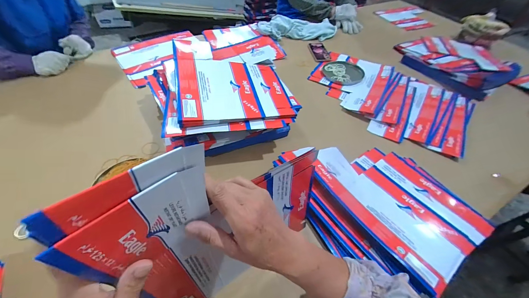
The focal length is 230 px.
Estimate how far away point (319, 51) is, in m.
1.041
